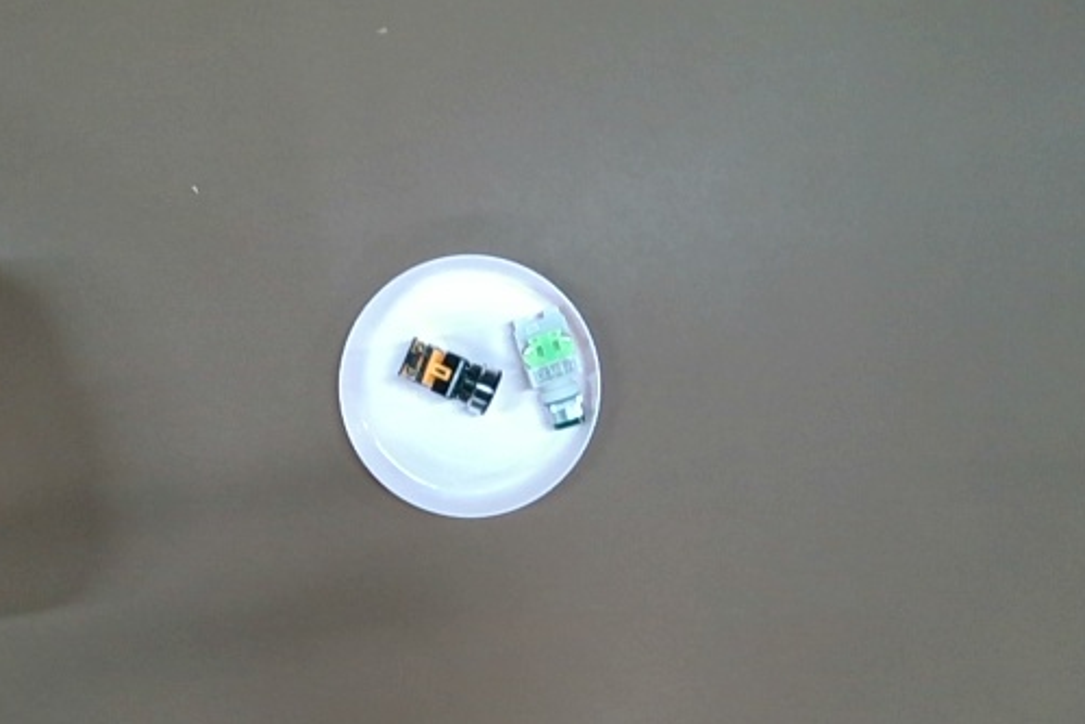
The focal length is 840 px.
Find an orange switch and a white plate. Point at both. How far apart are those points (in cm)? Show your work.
Orange switch: at (446, 375), depth ≈ 57.2 cm
White plate: at (475, 475), depth ≈ 61.7 cm
Offset across the image ≈ 7.0 cm
Depth offset = 61.7 - 57.2 = 4.5 cm
Distance = √(offset across the image² + depth offset²) = √(7.0² + 4.5²) = 8.3 cm
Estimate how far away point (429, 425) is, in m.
0.609
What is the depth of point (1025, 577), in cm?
63.7
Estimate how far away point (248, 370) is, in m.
0.608
